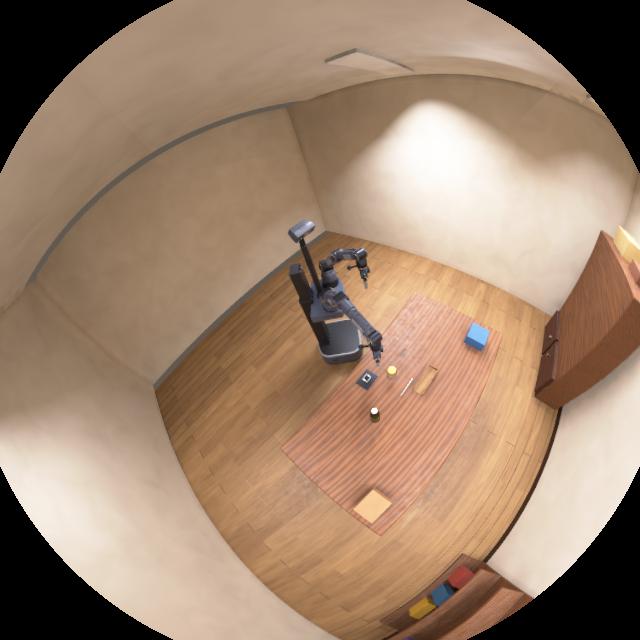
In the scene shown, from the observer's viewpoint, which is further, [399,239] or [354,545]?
[399,239]

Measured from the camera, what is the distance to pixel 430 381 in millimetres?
1232

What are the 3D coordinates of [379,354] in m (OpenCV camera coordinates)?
(0.343, 0.199, 1.180)

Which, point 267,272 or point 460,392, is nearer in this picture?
point 460,392

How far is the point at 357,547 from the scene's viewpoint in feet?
3.634

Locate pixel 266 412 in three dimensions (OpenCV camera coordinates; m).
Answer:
(-0.624, 1.079, 2.262)

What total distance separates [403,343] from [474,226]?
214.5 centimetres

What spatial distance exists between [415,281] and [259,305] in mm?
2539

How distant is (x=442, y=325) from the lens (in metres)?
1.494

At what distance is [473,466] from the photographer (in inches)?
50.88

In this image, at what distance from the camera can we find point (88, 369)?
4.952 feet

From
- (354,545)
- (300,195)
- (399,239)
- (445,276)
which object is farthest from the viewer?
(300,195)

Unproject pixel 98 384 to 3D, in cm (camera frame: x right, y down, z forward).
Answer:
(-285.9, 83.3, 156.1)

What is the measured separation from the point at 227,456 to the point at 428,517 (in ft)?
7.376

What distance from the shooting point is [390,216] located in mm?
3100

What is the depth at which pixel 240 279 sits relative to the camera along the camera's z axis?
3.633 meters

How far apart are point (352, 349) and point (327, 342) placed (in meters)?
0.288

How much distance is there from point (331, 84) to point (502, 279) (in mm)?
3528

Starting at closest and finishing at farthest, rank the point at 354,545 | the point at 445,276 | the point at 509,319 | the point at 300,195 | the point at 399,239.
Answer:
the point at 354,545 < the point at 509,319 < the point at 445,276 < the point at 399,239 < the point at 300,195

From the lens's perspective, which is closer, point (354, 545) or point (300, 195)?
point (354, 545)

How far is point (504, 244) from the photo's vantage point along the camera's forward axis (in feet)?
6.332

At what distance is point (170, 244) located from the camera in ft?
8.046

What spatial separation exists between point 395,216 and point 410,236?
0.414 meters
